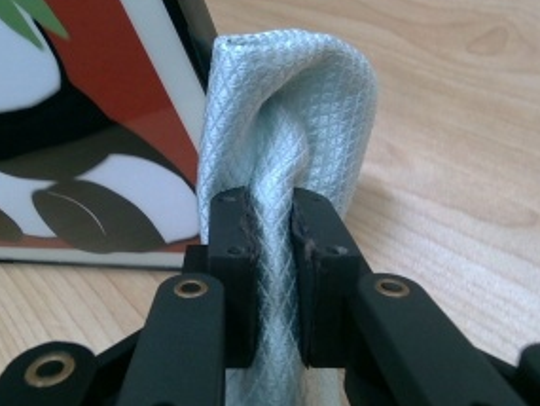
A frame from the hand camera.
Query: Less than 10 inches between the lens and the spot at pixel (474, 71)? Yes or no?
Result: yes
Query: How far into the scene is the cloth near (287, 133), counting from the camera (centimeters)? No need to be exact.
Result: The cloth near (287, 133) sits about 10 centimeters away.
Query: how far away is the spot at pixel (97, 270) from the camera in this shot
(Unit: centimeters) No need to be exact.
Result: 19 centimeters, roughly.
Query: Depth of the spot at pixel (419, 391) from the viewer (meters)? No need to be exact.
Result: Looks like 0.05 meters.
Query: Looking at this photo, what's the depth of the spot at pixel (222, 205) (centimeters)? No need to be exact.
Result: Around 9 centimeters.
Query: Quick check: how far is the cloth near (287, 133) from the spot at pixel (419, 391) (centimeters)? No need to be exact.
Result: About 6 centimeters apart.
